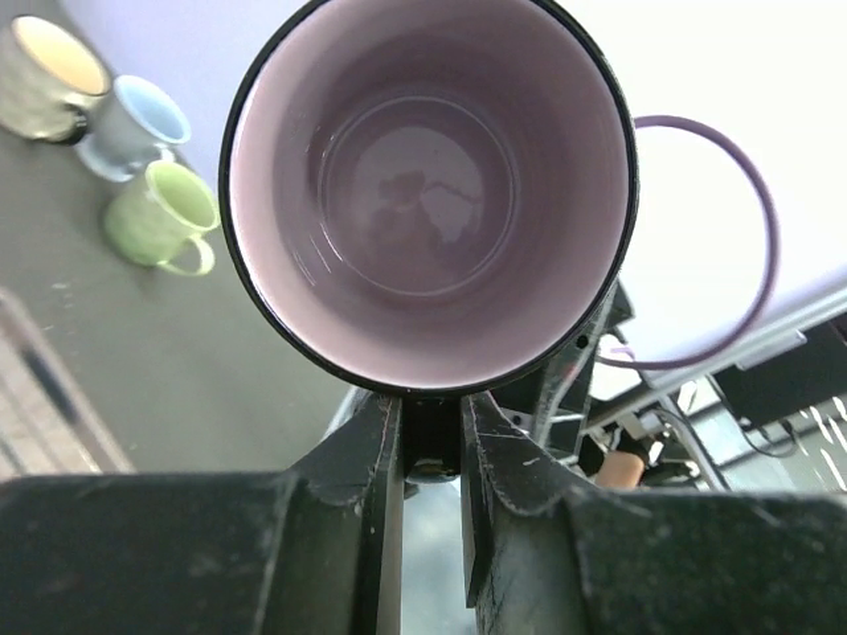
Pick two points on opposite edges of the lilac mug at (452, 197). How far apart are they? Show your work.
Actual span ≈ 8.2 cm
Edge pixels: (221, 197), (635, 197)
Span in the image = 635 - 221 = 414 px
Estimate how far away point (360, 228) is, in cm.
14.2
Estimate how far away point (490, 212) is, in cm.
14.1
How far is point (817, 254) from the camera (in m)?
0.747
